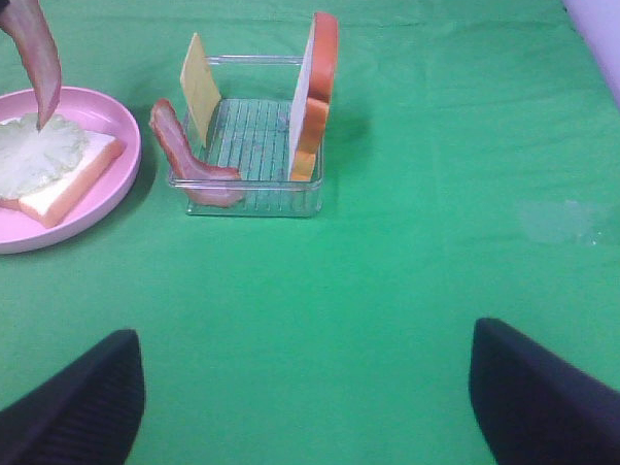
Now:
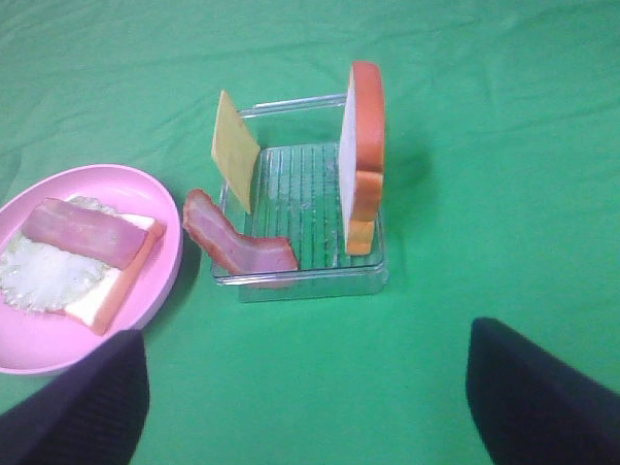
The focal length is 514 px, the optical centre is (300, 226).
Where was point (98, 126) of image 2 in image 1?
[68, 61]
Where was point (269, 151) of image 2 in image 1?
[228, 101]
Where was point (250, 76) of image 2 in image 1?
[219, 40]
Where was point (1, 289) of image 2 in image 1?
out of view
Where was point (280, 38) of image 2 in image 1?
[250, 14]
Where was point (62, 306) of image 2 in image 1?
[17, 196]
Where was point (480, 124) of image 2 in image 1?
[414, 101]
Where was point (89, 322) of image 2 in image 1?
[42, 212]
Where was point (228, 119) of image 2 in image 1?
[196, 59]
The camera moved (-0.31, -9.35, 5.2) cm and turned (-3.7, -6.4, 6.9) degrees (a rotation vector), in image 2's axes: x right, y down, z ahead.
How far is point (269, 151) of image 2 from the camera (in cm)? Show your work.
Same point in image 1: (228, 101)
Lens distortion: small
Without the rotation = (228, 101) rotated by (3.7, 6.4, -6.9) degrees = (268, 73)
Shift in y = 73 − 151 = -78 px
Pixels from centre = 73 − 226 = -153 px
Depth = (focal length × move down − pixels from centre × move ahead) ÷ shift = (514 × (-9.35) − (-153) × 5.2) ÷ (-78) = (-4805.9 − (-795.6)) ÷ (-78) = -4010.3 ÷ (-78) = 51.4 cm
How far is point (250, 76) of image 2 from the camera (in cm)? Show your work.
Same point in image 1: (219, 40)
Lens distortion: small
Without the rotation = (219, 40) rotated by (3.7, 6.4, -6.9) degrees = (252, 12)
Shift in y = 12 − 76 = -64 px
Pixels from centre = 12 − 226 = -214 px
Depth = (focal length × move down − pixels from centre × move ahead) ÷ shift = (514 × (-9.35) − (-214) × 5.2) ÷ (-64) = (-4805.9 − (-1112.8)) ÷ (-64) = -3693.1 ÷ (-64) = 57.7 cm
